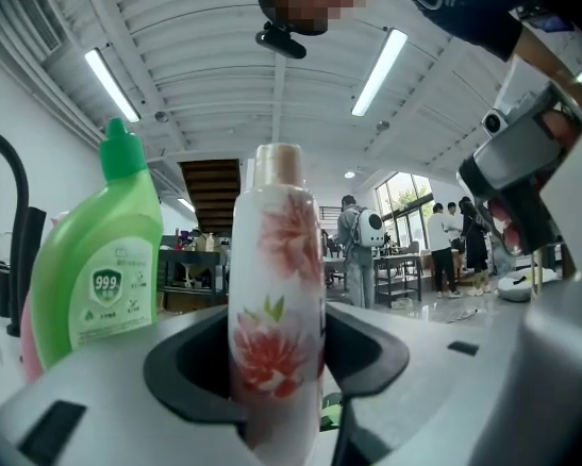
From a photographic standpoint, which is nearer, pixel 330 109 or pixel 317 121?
pixel 330 109

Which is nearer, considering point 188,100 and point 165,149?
point 188,100

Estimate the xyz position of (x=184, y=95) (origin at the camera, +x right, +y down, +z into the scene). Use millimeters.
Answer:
(-1499, -2006, 1568)

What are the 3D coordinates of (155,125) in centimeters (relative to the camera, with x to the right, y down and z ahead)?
(-231.6, -189.2, 189.0)

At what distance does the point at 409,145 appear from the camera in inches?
115.36

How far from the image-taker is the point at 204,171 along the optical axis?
3178mm

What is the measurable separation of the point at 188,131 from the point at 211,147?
0.534m

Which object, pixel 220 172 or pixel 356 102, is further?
pixel 220 172

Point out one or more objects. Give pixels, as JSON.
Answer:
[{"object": "green bottle", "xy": [103, 258]}]

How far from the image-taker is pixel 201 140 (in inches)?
101.75

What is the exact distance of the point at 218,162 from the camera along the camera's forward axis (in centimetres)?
315.1

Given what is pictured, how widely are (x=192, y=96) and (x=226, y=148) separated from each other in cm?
120.2

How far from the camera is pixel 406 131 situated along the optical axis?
2519 mm

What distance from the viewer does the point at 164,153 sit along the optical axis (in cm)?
255.4

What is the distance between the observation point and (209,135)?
8.243ft

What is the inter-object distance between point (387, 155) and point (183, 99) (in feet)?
13.910

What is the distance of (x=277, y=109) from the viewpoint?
1988 mm

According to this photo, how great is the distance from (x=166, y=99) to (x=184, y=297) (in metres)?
3.000
